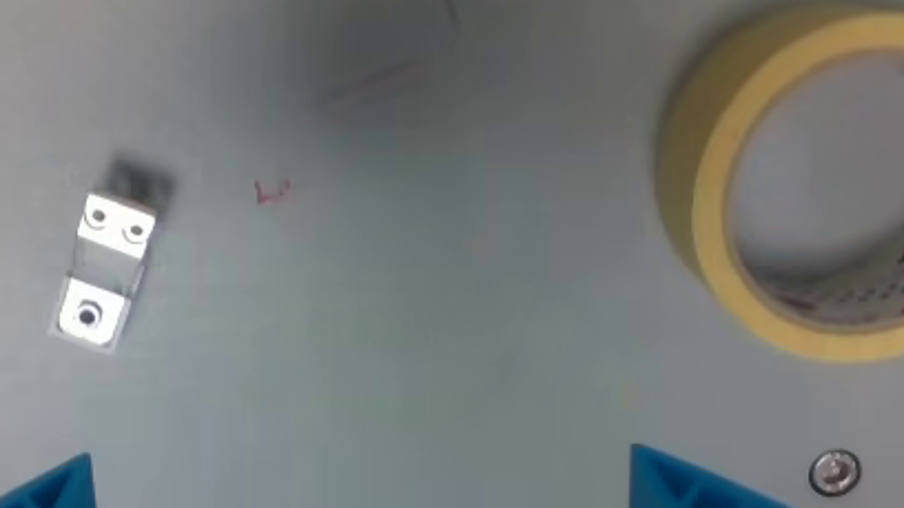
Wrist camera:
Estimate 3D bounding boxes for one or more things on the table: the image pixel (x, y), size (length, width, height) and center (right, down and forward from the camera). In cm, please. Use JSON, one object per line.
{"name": "small metal bracket", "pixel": [114, 234], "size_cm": [5.1, 2.2, 3.0], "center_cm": [-10.7, 0.3, 41.4]}

